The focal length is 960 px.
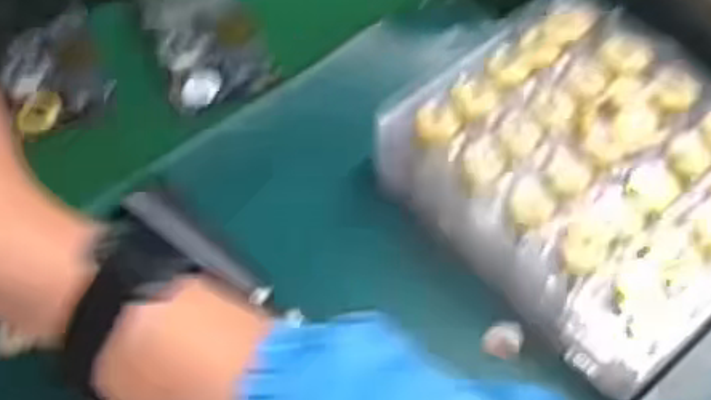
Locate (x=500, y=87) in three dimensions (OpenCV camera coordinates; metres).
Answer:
(0.072, -0.056, 0.481)

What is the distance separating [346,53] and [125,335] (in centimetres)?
25.1

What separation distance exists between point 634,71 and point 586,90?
0.088 ft

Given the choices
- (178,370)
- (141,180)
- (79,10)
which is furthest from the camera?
(79,10)

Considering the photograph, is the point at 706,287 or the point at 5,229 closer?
the point at 5,229

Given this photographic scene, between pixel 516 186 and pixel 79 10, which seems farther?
pixel 79 10

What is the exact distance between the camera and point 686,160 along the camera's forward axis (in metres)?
0.463

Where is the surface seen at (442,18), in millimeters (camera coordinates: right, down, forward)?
(51, -106, 561)

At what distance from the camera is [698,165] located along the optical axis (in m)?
0.460

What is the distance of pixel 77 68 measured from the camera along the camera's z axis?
0.570 metres

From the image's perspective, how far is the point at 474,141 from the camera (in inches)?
18.42

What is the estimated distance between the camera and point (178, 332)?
339 mm

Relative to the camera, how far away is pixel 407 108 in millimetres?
480

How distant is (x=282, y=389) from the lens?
33.1 centimetres

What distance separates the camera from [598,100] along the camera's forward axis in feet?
1.584

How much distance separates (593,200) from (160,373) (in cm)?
21.8

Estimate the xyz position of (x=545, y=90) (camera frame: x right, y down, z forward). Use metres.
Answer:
(0.095, -0.055, 0.487)

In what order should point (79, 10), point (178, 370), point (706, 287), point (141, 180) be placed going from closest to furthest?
point (178, 370)
point (706, 287)
point (141, 180)
point (79, 10)

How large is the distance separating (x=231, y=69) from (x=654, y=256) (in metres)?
0.264

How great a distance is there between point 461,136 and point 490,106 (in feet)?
0.074

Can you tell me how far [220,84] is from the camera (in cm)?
55.3

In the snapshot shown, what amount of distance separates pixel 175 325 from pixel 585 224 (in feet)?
0.657

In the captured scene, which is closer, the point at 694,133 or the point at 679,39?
the point at 694,133
